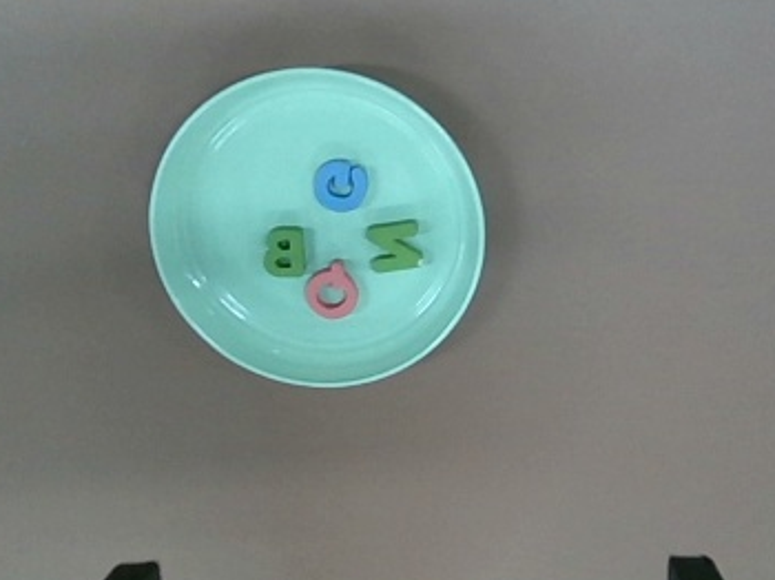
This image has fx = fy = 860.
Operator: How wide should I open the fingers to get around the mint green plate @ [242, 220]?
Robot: 197 mm
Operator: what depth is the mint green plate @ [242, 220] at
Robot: 529 mm
